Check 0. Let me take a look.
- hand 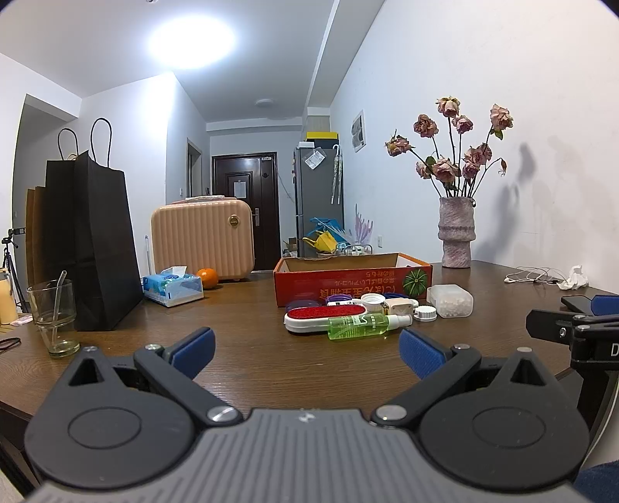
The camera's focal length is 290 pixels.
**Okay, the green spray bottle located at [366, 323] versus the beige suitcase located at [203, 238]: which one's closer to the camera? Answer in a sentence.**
Of the beige suitcase located at [203, 238] and the green spray bottle located at [366, 323], the one nearer the lens is the green spray bottle.

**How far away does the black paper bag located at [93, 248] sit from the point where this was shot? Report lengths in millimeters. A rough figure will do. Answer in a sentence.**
Relative to the camera, the black paper bag located at [93, 248] sits at a depth of 384 mm.

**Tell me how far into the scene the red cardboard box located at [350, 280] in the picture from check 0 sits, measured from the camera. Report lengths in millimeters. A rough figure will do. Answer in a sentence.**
Measured from the camera, the red cardboard box located at [350, 280] in the picture from check 0 is 538 mm away.

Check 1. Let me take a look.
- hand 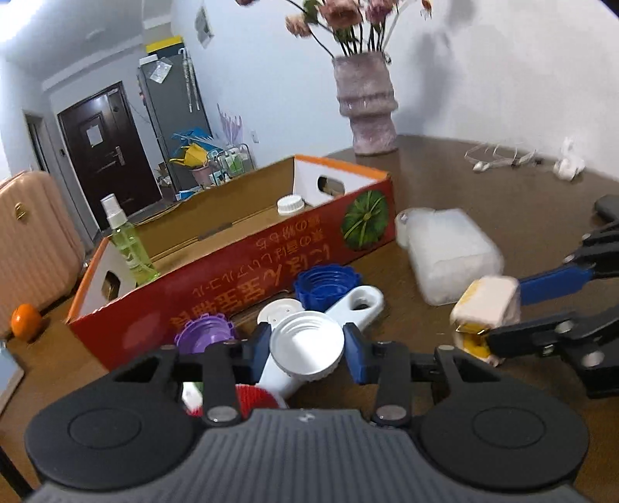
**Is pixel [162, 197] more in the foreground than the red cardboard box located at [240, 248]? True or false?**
False

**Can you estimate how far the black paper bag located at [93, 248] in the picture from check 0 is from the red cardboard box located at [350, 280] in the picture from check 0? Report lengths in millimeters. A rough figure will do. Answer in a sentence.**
In the real scene, the red cardboard box located at [350, 280] in the picture from check 0 and the black paper bag located at [93, 248] in the picture from check 0 are separated by 466 mm, point to point.

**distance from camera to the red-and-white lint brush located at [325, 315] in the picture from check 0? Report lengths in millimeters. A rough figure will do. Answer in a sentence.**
The red-and-white lint brush located at [325, 315] in the picture from check 0 appears at a camera distance of 413 mm.

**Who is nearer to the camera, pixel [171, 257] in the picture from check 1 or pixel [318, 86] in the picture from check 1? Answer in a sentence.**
Between pixel [171, 257] in the picture from check 1 and pixel [318, 86] in the picture from check 1, the lens is nearest to pixel [171, 257] in the picture from check 1.

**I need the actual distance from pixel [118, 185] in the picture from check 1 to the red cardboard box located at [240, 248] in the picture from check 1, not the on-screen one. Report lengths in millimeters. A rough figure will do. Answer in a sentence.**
As the crow flies, pixel [118, 185] in the picture from check 1 to the red cardboard box located at [240, 248] in the picture from check 1 is 4468 mm.

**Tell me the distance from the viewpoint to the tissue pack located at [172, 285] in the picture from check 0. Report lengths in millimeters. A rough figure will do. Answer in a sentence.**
The camera's distance to the tissue pack located at [172, 285] in the picture from check 0 comes out to 559 mm.

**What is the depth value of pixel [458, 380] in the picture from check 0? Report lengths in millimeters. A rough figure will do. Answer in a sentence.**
The distance from the camera to pixel [458, 380] in the picture from check 0 is 70 mm.

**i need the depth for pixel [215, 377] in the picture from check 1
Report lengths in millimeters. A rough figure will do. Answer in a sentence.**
Measured from the camera, pixel [215, 377] in the picture from check 1 is 76 mm away.

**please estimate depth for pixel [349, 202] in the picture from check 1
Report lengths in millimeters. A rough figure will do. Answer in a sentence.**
Measured from the camera, pixel [349, 202] in the picture from check 1 is 240 mm away.

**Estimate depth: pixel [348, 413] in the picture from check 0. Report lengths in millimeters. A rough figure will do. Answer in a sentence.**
The image puts pixel [348, 413] in the picture from check 0 at a depth of 59 mm.

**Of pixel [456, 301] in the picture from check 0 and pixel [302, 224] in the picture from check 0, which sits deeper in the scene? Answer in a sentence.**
Of the pair pixel [456, 301] in the picture from check 0 and pixel [302, 224] in the picture from check 0, the one farther out is pixel [302, 224] in the picture from check 0.

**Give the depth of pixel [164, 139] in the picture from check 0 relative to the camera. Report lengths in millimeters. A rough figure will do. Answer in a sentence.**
Measured from the camera, pixel [164, 139] in the picture from check 0 is 2539 mm away.

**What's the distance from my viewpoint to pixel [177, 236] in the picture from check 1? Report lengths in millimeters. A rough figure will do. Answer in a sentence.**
The depth of pixel [177, 236] in the picture from check 1 is 385 mm.

